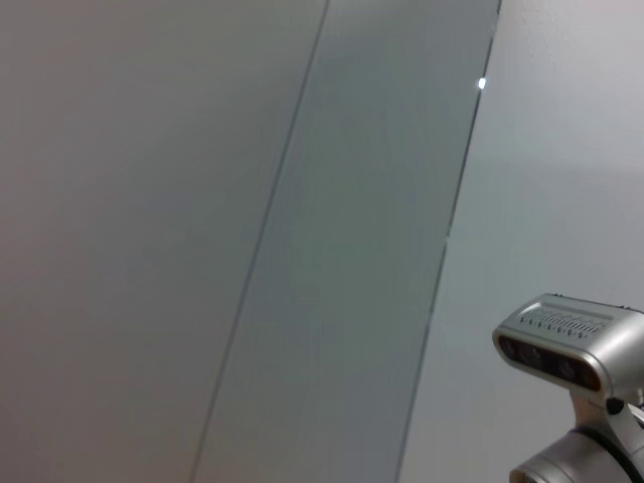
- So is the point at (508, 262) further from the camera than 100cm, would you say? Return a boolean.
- false
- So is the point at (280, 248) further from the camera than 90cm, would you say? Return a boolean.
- false
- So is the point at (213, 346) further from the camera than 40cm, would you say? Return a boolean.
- true
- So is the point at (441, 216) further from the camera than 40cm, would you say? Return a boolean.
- true
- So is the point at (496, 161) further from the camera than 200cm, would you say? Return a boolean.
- false
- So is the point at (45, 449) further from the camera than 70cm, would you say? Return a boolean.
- false
